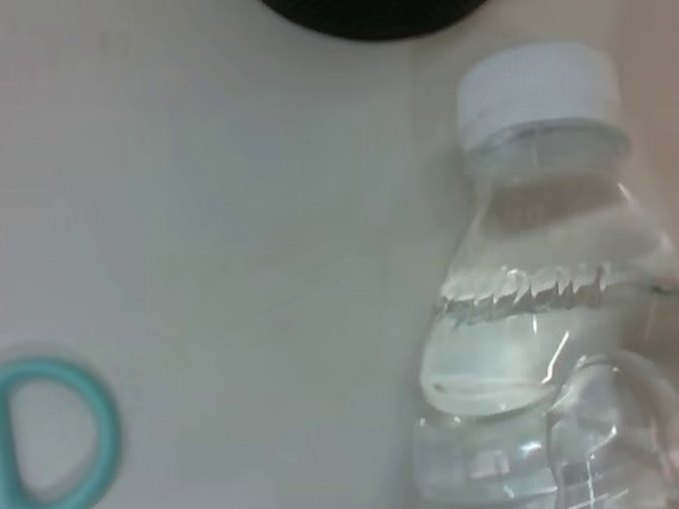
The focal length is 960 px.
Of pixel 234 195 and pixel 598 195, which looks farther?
pixel 234 195

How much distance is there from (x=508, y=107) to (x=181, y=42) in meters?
0.08

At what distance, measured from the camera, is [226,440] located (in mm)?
200

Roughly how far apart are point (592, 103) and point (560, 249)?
3.0 centimetres

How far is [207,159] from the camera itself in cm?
21.9

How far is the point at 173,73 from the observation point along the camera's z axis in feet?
0.74

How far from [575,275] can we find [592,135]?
29 mm

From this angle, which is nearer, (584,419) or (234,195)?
(584,419)

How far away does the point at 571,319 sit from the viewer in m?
0.18

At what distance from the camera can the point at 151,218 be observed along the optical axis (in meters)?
0.21

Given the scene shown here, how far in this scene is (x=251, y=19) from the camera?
23.0 centimetres

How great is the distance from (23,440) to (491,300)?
0.10 metres

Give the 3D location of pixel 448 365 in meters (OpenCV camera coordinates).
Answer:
(0.021, 0.022, 0.185)

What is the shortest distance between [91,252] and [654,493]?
12.6 cm

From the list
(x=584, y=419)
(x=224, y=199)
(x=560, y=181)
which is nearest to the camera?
(x=584, y=419)

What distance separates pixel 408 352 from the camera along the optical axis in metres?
0.21

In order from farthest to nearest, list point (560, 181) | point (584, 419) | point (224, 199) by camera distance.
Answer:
1. point (224, 199)
2. point (560, 181)
3. point (584, 419)

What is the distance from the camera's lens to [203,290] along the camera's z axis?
210 millimetres

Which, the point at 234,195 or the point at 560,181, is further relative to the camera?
the point at 234,195

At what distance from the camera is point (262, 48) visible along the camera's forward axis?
228 mm

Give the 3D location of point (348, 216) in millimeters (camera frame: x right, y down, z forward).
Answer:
(2, -9, 216)

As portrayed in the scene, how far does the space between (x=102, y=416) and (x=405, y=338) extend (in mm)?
66

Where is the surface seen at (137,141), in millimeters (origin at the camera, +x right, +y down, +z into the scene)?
(-46, -25, 220)
